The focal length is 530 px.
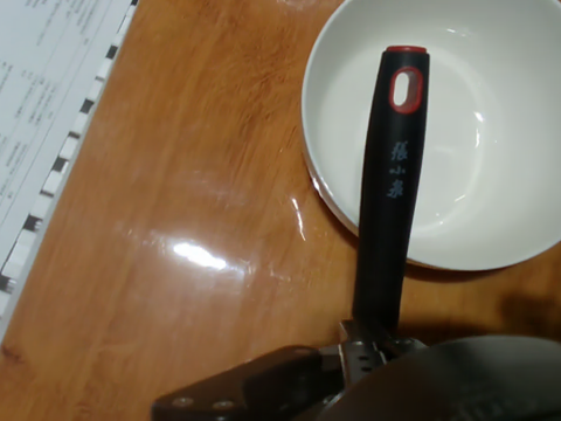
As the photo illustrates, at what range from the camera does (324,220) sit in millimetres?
376

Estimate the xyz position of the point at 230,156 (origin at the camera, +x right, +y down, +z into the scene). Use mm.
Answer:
(-36, -39, 380)

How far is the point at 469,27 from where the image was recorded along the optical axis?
35.8 centimetres

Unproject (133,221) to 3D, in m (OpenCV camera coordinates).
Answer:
(-0.103, 0.008, 0.370)

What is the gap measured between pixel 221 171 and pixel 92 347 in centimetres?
14.9

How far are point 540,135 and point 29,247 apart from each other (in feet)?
1.162

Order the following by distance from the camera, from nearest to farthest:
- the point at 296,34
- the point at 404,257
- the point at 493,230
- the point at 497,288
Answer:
the point at 404,257, the point at 493,230, the point at 497,288, the point at 296,34

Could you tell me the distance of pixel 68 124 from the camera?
1.249ft

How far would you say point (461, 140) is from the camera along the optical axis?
37.8 cm

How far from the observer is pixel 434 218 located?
368mm

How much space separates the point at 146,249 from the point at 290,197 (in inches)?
4.24

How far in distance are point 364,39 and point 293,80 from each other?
61 mm

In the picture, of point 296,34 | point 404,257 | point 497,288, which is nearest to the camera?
point 404,257

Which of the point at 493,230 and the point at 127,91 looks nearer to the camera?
the point at 493,230

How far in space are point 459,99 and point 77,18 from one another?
0.940 ft

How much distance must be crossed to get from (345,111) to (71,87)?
7.85 inches

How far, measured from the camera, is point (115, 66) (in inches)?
15.25

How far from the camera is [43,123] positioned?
0.380 m

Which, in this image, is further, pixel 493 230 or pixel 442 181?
pixel 442 181

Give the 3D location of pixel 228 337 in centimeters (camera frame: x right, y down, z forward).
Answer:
(-3.6, 8.7, 36.0)

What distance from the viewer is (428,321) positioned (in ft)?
1.203

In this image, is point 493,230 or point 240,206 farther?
point 240,206

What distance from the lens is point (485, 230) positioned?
1.151ft
